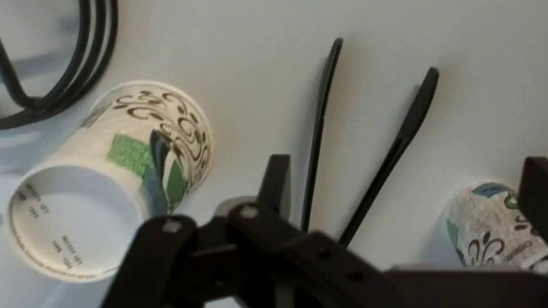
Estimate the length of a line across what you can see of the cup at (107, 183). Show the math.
Actual size ≈ 13.5 cm
Endpoints: (29, 265), (190, 98)
Size in pixels = √((190 − 29)² + (265 − 98)²) = 232 px
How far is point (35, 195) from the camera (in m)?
0.197
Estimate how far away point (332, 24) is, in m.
0.293
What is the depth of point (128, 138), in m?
0.219
